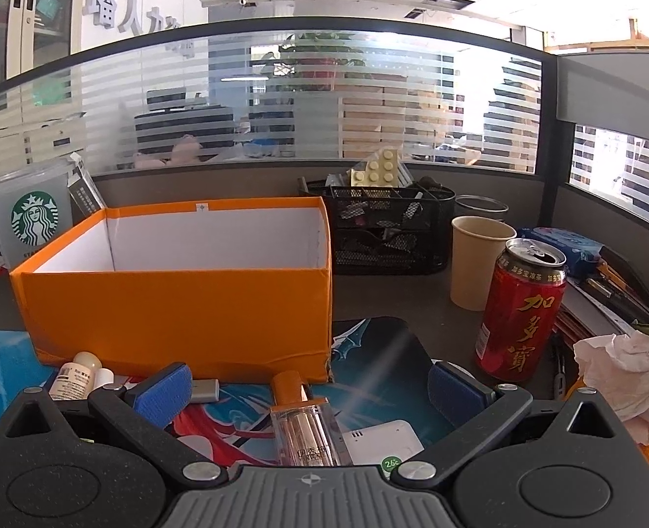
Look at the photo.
**Tell me the distance from the viewpoint to the paper cup at (478, 261). Measure in m.**
approx. 0.367 meters

**Which is farther out, point (514, 311) or point (101, 10)?**
point (101, 10)

**How far from the camera would you say the perfume bottle at (307, 430) is (m)?**
approx. 0.200 meters

**Kindly provide the distance between the perfume bottle at (307, 430) and the red can at (520, 310). Measure in m.**
approx. 0.181 meters

